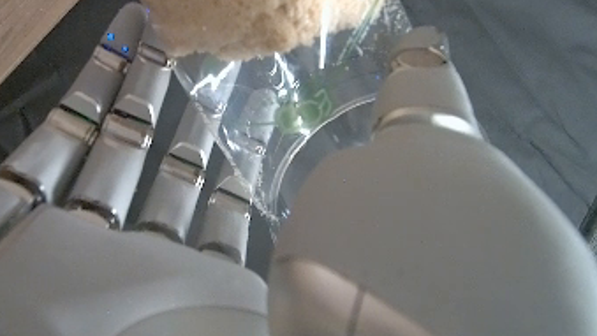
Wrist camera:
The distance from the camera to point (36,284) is 5.4 centimeters.
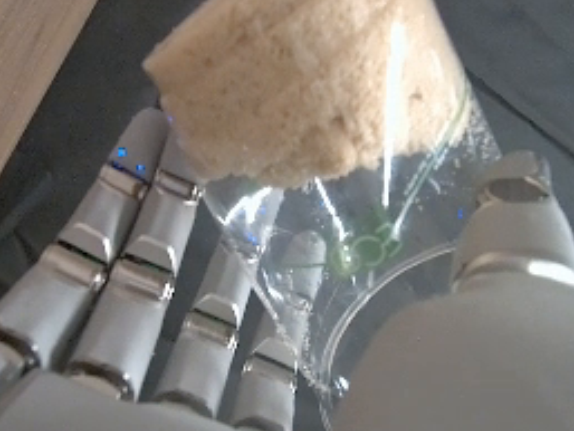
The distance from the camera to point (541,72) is 63.9 centimeters.
